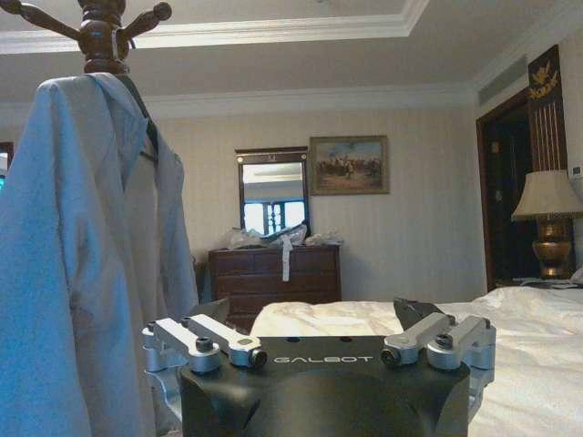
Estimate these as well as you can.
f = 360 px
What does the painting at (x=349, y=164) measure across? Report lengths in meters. 0.812 meters
